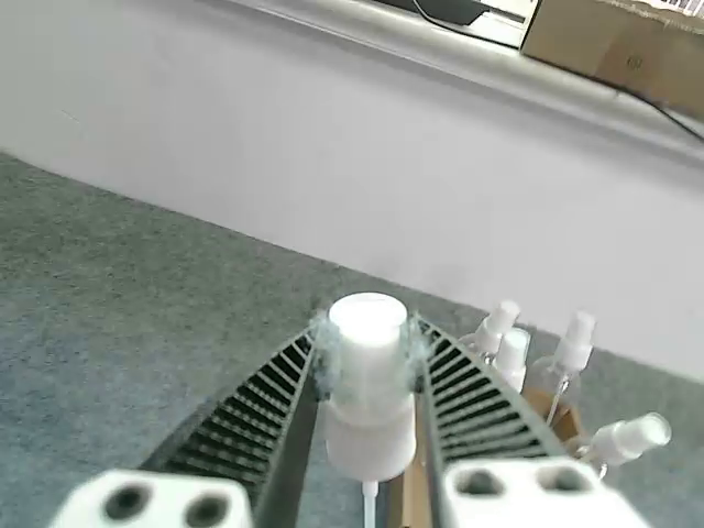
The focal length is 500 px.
Input: Is the separation between point (x=25, y=99) and the camera under 24 centimetres? Answer yes or no.
Output: No.
Input: Is the separation between point (x=344, y=271) and the camera under 20 centimetres? Answer yes or no.
Output: No.
Input: Is the separation between point (x=252, y=418) and the camera under 20 centimetres? Answer yes or no.
Output: Yes.
Input: Is the separation between point (x=366, y=469) and the camera under 9.2 centimetres? Answer yes or no.
Output: No.
Input: Is the separation between point (x=659, y=28) and the camera under 60 centimetres? Answer yes or no.
Output: Yes.
